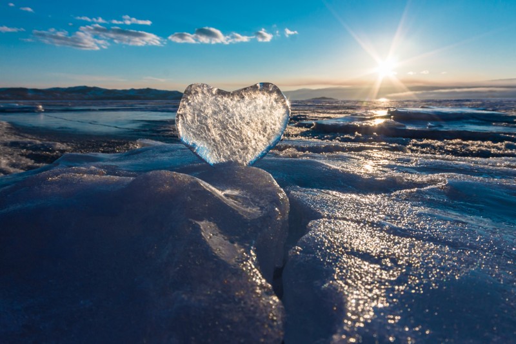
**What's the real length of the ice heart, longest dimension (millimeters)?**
~180mm

